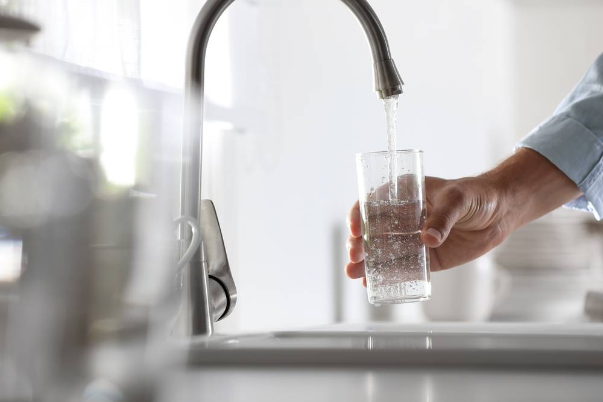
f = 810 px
Operator: Who is nearer to the camera, the faucet handle or the surface at (17,32)?
[1] the surface at (17,32) [2] the faucet handle
Robot: 1
Operator: What's the distance to the clear glass located at (394,225) from the camera position?
[1] 1.346 m [2] 0.742 m
Robot: 2
Operator: Which is the closer of the two, the surface at (407,167) or the surface at (563,195)?
[1] the surface at (407,167) [2] the surface at (563,195)
Robot: 1
Operator: Looking at this photo, what's the depth of the surface at (375,193)?
[1] 0.212 m [2] 0.748 m [3] 1.405 m [4] 0.398 m
Robot: 2
